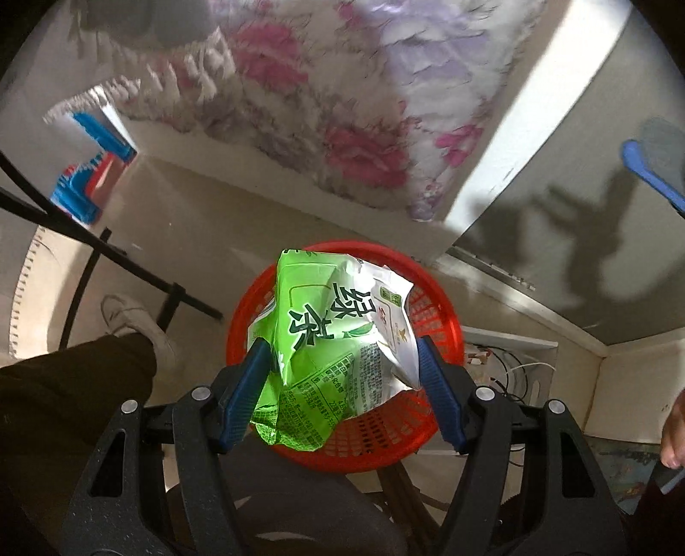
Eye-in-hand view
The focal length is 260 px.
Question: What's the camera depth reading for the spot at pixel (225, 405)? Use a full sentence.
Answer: In camera coordinates, the spot at pixel (225, 405) has a depth of 2.6 inches.

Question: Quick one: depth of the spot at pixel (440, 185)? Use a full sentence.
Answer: The photo places the spot at pixel (440, 185) at a depth of 10.9 inches.

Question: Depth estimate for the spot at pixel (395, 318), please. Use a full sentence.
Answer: Seen from the camera, the spot at pixel (395, 318) lies at a depth of 4.5 inches.

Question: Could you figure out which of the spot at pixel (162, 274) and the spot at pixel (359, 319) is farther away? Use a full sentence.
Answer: In terms of distance to the camera, between the spot at pixel (162, 274) and the spot at pixel (359, 319) the larger belongs to the spot at pixel (162, 274).

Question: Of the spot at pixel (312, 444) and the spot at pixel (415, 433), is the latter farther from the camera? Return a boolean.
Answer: true

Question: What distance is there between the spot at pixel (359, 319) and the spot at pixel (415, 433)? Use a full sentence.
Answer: The spot at pixel (359, 319) and the spot at pixel (415, 433) are 6.8 inches apart.

